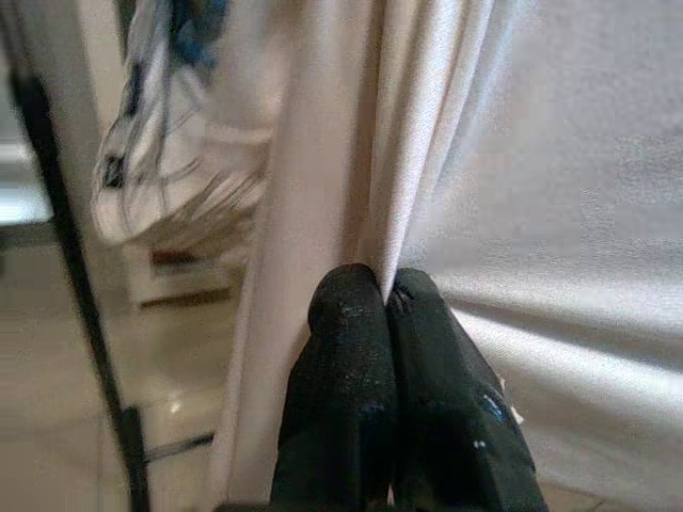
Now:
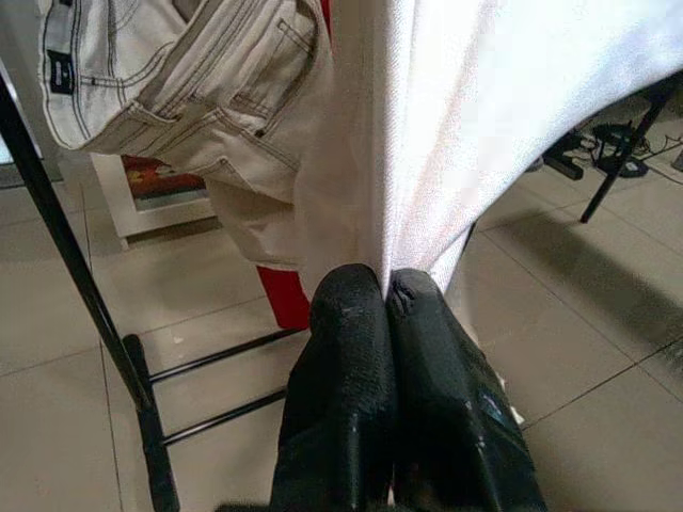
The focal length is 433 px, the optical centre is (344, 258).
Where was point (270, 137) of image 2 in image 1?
hidden
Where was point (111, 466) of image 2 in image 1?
out of view
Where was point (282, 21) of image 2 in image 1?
hidden
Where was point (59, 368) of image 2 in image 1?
[55, 438]
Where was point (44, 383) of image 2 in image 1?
[37, 454]
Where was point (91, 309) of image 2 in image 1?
[101, 386]
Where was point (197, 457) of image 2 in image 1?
out of view
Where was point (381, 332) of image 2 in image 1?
on the gripper
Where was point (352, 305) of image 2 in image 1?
on the gripper
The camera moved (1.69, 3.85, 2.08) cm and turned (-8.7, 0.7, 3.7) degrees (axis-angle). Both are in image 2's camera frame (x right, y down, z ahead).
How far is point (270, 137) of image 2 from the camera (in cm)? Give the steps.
Same point in image 1: hidden, so can't triangulate
Depth by eye ≈ 43.0 cm
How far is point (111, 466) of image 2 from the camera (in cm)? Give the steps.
Same point in image 1: out of view, so can't triangulate
Depth by eye ≈ 76.6 cm
